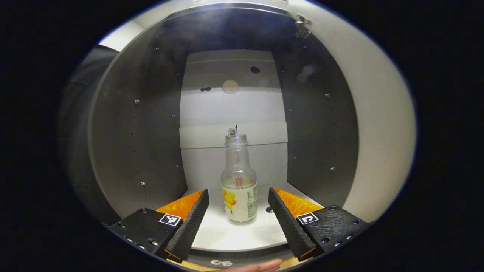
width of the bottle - 6 cm.
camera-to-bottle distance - 19 cm.
